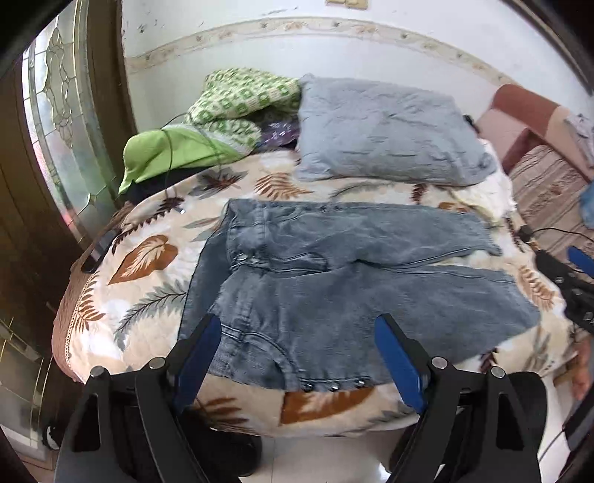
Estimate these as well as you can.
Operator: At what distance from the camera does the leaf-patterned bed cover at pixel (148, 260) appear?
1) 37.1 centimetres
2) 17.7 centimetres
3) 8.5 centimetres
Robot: 1)
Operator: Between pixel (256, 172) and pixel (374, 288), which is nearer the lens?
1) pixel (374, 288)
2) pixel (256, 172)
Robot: 1)
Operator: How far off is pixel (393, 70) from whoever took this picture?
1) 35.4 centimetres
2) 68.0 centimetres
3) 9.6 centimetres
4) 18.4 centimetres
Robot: 2)
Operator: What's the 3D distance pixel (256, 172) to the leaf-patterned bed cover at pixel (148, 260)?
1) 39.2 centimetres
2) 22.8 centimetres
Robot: 1)
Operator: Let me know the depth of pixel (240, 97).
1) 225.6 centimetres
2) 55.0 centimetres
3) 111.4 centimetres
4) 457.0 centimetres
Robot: 2)
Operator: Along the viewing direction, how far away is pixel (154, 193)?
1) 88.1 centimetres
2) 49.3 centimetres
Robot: 2)
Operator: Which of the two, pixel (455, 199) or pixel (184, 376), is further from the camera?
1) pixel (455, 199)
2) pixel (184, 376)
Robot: 1)
